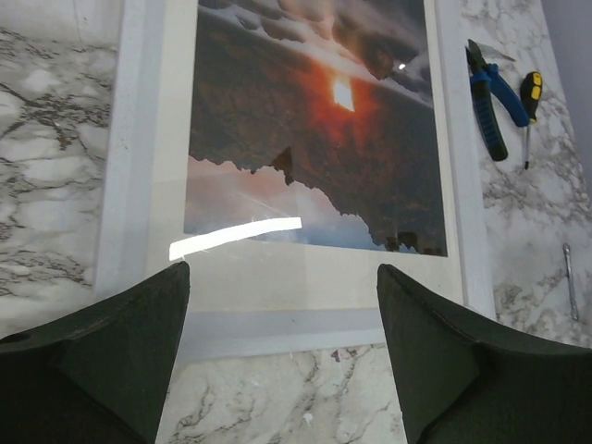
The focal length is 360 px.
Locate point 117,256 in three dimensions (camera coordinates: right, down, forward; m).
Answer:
(-0.098, 0.016, 0.194)

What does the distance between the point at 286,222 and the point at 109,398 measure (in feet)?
0.584

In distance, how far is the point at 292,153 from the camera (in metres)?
0.268

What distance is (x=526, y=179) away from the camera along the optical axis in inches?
19.33

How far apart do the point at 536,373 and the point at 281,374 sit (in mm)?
211

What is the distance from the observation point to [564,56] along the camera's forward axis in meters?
0.644

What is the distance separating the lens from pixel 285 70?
278 mm

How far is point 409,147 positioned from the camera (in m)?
0.346

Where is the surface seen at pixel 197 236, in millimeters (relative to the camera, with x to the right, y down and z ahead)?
(-61, 6, 218)

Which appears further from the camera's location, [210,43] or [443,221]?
[443,221]

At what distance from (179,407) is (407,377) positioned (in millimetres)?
149

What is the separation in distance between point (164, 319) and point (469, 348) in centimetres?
9.3

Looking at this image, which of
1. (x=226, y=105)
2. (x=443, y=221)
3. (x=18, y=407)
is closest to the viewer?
(x=18, y=407)

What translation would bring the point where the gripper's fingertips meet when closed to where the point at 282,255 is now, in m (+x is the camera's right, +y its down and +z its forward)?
(-0.005, 0.001, 0.099)

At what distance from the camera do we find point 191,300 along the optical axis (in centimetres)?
21.1

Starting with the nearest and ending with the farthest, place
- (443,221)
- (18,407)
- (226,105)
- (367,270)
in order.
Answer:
(18,407) < (226,105) < (367,270) < (443,221)

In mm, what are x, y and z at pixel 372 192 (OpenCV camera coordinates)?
(62, -29, 307)

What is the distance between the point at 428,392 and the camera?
9.2 centimetres

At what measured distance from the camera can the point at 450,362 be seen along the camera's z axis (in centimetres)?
7.9

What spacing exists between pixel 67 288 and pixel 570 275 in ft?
1.991

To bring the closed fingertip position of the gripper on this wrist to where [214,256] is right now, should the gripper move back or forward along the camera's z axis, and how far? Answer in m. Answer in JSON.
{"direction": "forward", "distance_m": 0.073}

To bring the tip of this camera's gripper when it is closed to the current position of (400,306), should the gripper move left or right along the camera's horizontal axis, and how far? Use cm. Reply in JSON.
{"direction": "right", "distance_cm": 3.9}

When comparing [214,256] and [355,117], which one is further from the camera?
[355,117]

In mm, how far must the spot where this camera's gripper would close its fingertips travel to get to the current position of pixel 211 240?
88

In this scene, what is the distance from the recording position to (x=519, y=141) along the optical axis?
501mm

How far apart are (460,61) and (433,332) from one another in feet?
1.379

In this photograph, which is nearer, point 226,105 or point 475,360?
point 475,360
